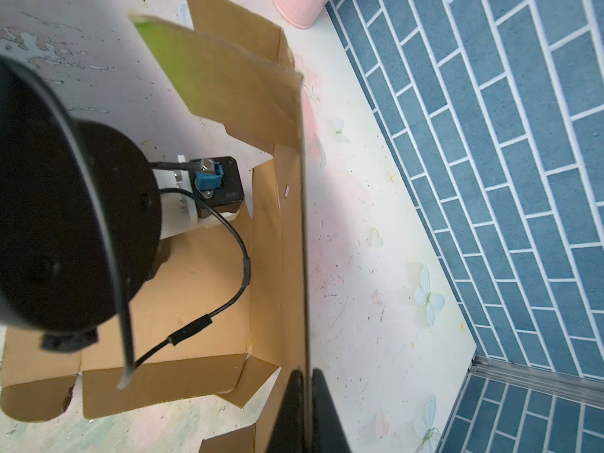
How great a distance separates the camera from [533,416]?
51.0 cm

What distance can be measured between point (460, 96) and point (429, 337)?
1.412ft

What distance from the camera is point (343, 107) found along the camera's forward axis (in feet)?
1.617

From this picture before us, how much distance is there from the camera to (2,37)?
245 mm

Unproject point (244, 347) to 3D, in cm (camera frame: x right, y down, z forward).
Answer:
(-6.5, 12.9, 28.6)

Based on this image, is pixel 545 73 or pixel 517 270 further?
pixel 517 270

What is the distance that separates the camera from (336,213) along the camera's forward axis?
0.439 m

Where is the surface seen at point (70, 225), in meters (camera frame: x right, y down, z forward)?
(-0.057, 0.000, 0.063)

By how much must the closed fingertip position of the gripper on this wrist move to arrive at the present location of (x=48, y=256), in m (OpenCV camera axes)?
(-0.058, -0.048, -0.034)

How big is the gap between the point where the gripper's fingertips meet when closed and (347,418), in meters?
0.373

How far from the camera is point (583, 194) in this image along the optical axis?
0.379m

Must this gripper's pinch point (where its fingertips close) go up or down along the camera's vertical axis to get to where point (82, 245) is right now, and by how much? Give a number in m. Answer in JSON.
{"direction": "up", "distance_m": 0.050}

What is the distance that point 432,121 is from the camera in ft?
1.570

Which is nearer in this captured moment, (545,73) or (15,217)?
(15,217)

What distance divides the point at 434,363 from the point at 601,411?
0.301 metres

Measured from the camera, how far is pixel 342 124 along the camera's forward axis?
483 millimetres

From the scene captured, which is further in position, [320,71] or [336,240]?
[320,71]

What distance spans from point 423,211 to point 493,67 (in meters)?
0.268

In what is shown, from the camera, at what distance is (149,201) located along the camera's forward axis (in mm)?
91

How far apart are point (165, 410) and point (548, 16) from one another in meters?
0.627

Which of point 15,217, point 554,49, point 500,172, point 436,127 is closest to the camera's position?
point 15,217

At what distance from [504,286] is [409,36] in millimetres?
486

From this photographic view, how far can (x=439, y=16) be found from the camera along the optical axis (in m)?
0.407

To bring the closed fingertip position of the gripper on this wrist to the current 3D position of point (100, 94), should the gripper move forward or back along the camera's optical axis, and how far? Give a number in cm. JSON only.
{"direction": "forward", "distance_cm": 18.6}

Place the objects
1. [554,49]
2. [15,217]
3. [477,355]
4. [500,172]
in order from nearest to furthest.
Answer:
[15,217] → [554,49] → [500,172] → [477,355]

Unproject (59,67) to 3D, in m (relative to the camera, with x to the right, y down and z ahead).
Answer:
(-0.242, -0.148, 0.263)

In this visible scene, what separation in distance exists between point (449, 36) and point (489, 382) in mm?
709
